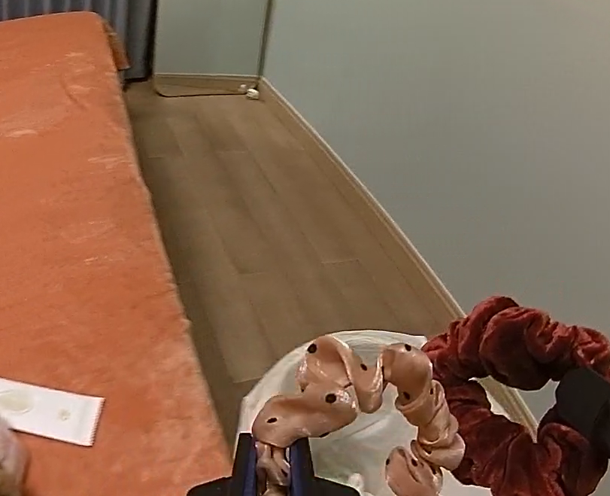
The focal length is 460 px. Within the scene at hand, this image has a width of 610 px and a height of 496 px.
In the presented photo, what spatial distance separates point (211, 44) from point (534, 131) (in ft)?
4.967

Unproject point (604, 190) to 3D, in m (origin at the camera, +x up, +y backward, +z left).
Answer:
(0.139, -0.788, -0.598)

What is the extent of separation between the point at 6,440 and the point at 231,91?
1984mm

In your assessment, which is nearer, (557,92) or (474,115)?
(557,92)

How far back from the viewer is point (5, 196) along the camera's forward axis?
1.624 feet

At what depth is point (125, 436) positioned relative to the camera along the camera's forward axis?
0.317 m

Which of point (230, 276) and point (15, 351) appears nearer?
point (15, 351)

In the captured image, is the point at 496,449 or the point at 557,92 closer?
the point at 496,449

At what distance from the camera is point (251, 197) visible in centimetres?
145.3

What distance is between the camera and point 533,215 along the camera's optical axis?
95.3cm

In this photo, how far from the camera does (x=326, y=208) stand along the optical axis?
1.501 metres

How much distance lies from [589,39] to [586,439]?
950 mm

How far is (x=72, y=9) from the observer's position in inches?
60.97

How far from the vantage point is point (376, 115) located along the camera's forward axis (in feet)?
4.616

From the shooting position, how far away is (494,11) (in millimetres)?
946

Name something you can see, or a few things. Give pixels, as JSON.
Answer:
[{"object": "pink dotted scrunchie", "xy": [368, 416]}, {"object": "red scrunchie", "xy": [519, 416]}]

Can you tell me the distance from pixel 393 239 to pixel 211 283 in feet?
1.864

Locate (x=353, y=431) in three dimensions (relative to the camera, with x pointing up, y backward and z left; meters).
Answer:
(-0.201, -0.484, -0.056)
